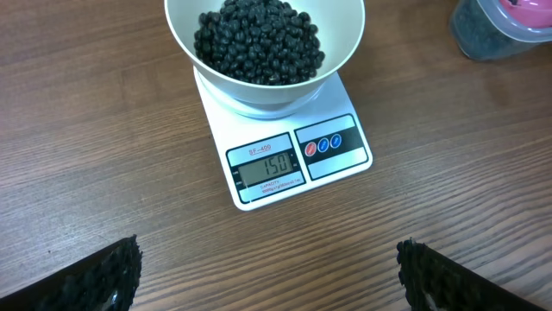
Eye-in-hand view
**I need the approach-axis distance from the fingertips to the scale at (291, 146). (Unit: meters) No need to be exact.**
Roughly 0.19 meters.

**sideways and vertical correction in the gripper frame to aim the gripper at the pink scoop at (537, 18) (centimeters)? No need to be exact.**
28 centimeters right, 7 centimeters up.

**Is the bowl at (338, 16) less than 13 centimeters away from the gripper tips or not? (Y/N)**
N.

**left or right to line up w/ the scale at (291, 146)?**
Right.

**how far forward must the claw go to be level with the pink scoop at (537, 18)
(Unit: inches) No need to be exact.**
Roughly 11 inches.

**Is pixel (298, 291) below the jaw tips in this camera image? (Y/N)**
Y.

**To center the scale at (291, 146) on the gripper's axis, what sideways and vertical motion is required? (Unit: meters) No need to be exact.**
0.02 meters right, 0.04 meters down.

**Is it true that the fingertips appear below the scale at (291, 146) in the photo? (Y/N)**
Y.

